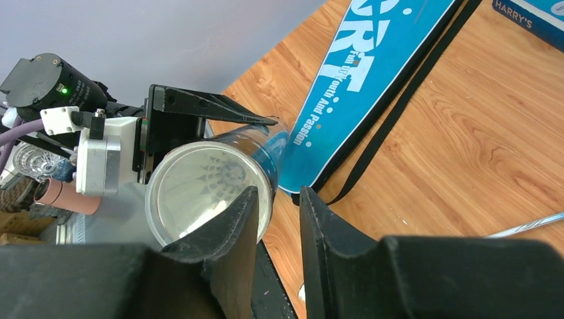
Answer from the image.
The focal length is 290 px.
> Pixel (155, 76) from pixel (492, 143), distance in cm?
Around 69.9 centimeters.
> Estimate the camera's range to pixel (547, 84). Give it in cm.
Around 39.2 centimeters.
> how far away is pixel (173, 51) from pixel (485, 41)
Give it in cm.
Around 62.7 centimeters.
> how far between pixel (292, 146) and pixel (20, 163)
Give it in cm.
Around 80.1 centimeters.
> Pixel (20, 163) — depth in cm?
Around 79.9 centimeters.
